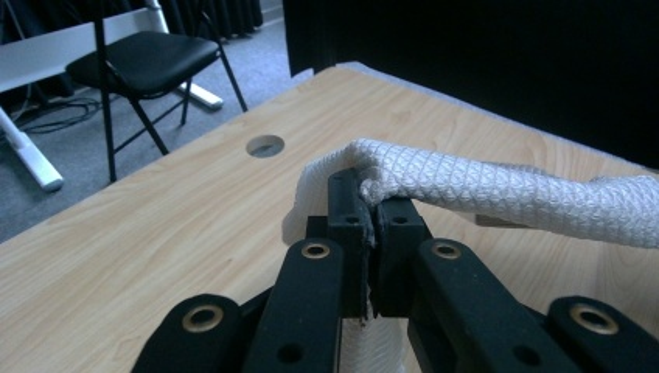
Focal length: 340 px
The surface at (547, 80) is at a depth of 41 inches.
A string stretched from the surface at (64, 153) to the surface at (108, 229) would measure 56 inches.
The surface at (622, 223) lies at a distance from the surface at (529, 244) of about 10 inches.
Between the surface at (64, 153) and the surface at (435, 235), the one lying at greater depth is the surface at (64, 153).
